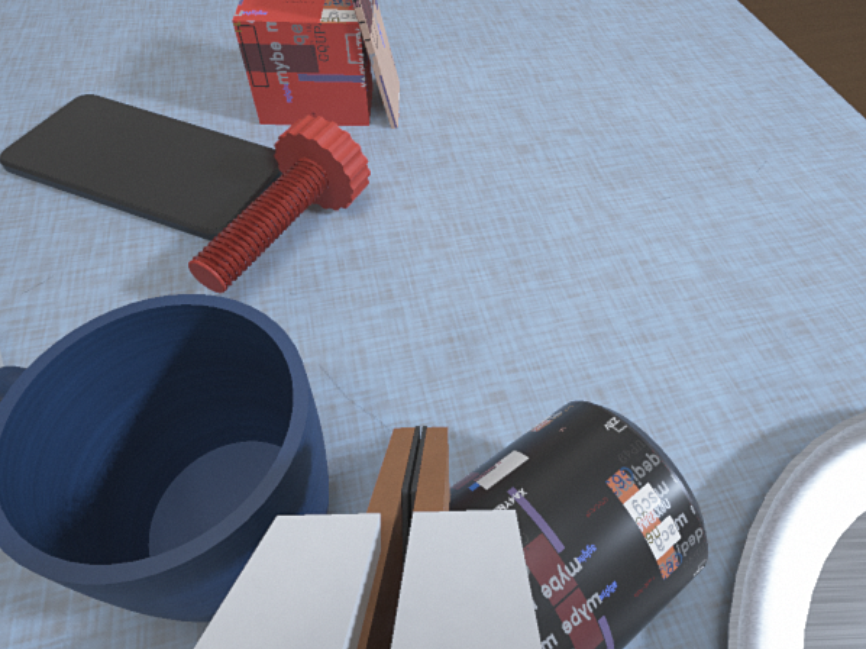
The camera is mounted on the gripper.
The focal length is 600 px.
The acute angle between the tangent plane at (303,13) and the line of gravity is 90°.
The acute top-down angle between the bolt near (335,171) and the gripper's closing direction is 62°.
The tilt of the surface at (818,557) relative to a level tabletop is 13°.
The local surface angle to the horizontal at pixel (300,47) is 90°.
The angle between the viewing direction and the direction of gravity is 34°.
